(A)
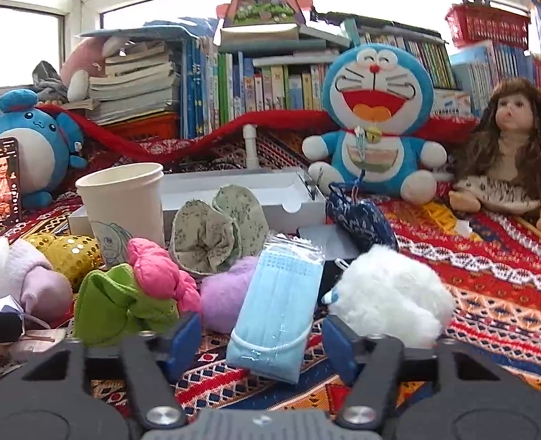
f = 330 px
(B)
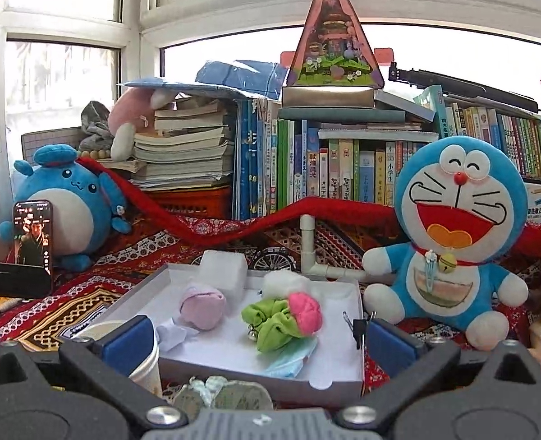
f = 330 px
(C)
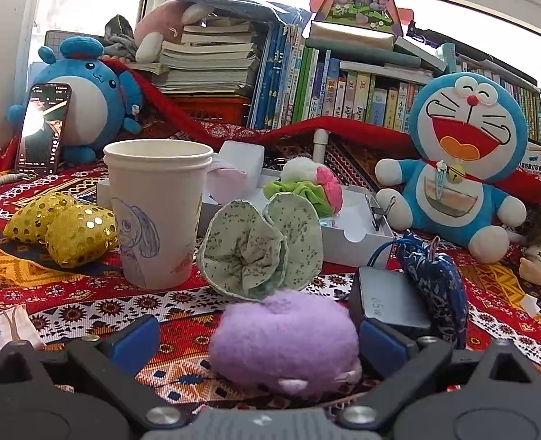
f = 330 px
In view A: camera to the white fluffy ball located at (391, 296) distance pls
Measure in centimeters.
The white fluffy ball located at (391, 296) sits about 17.1 cm away.
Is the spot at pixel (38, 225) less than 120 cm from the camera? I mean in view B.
Yep.
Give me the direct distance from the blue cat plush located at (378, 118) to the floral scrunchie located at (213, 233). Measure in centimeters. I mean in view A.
Approximately 31.2 cm.
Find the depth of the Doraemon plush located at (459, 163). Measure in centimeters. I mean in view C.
Roughly 37.9 cm.
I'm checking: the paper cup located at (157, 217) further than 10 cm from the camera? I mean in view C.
Yep.
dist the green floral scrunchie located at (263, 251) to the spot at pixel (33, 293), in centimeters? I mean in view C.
approx 16.7 cm
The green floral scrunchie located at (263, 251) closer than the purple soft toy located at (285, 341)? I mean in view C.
Nope.
